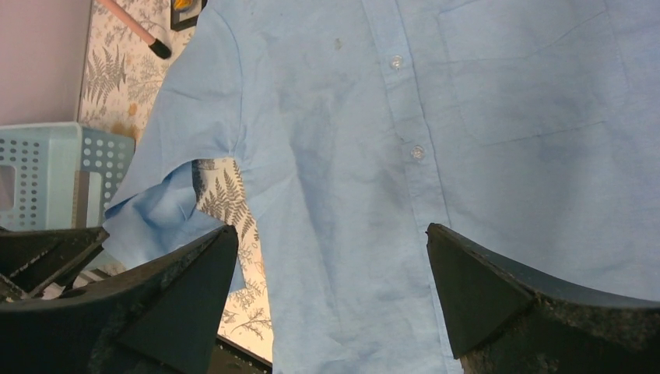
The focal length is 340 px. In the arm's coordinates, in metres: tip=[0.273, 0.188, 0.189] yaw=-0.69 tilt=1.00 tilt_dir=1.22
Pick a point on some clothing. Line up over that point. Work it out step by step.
Clothing: at (404, 114)
Where the gripper would land: (425, 217)
Error right in the picture ≈ -0.016 m
Error up in the picture ≈ 0.097 m
Picture right, in the arm's axes = (cos(yaw), sin(yaw)) = (cos(-0.69), sin(-0.69)) = (0.771, -0.637)
Picture up, in the arm's axes = (-sin(yaw), cos(yaw)) = (0.637, 0.771)
Move = error right · picture right + error up · picture up = -0.016 · (0.771, -0.637) + 0.097 · (0.637, 0.771) = (0.049, 0.085) m
New position = tip + move = (0.273, 0.188) + (0.049, 0.085) = (0.322, 0.273) m
Length of the move = √(0.049² + 0.085²) = 0.098 m
Already lined up (within 0.02 m)? 0.098 ≥ 0.02, so no
